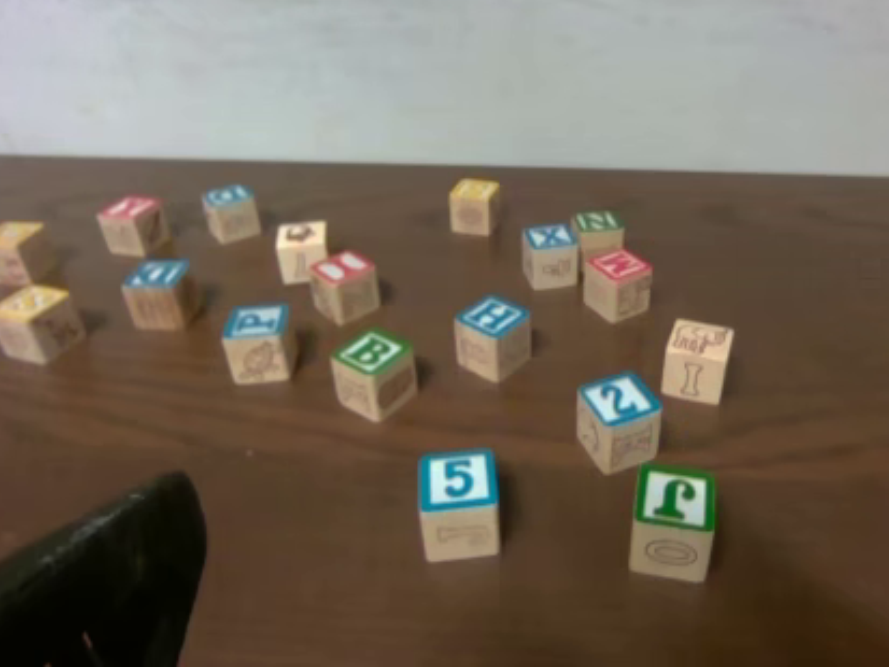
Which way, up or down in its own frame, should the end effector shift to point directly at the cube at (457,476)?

The gripper should go down.

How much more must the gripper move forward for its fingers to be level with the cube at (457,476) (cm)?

That'd be 14.7 centimetres.

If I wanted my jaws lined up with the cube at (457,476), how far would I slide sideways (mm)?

35 millimetres left.

